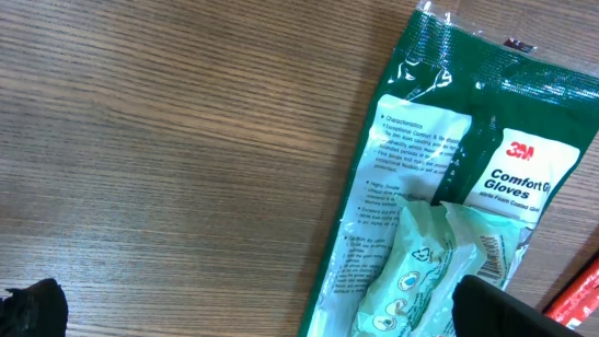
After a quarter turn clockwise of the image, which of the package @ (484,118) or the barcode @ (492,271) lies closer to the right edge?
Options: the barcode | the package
the package
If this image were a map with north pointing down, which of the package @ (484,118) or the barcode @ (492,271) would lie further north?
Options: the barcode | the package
the barcode
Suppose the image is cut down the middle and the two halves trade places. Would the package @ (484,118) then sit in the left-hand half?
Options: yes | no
yes
